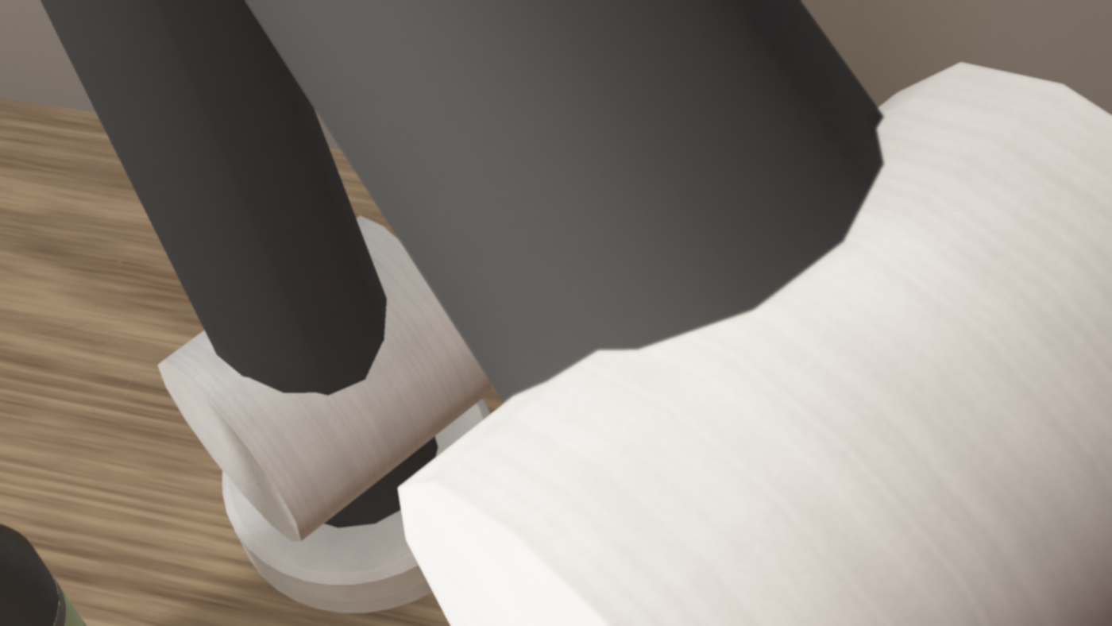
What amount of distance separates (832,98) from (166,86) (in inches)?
17.94

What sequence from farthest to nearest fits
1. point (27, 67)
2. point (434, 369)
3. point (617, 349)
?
point (27, 67), point (434, 369), point (617, 349)

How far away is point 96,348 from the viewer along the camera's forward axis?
1.077m

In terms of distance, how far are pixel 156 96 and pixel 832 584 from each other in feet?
1.666

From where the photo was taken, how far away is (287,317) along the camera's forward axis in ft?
2.727

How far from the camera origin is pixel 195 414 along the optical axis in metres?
0.913

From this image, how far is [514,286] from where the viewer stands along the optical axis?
0.312m

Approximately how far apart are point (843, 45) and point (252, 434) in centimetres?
32.1

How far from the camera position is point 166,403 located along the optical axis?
1050 mm

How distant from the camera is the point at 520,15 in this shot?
30.9 cm

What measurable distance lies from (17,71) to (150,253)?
0.145 metres

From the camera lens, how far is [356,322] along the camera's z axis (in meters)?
0.858

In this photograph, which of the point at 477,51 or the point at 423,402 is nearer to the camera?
the point at 477,51

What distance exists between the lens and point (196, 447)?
40.63 inches

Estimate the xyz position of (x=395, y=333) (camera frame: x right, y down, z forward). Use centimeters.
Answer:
(-6.7, 0.9, 88.2)

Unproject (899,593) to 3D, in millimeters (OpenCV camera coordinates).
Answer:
(45, 36, 273)

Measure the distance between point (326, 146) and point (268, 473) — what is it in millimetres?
144

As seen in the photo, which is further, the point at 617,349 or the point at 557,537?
the point at 617,349

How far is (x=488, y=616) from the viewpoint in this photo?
1.056 ft

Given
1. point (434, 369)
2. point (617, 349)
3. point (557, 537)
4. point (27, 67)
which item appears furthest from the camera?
point (27, 67)

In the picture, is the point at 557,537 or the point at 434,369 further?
the point at 434,369

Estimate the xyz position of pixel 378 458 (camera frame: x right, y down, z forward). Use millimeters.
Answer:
(-76, 62, 894)

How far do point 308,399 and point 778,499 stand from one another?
608 millimetres
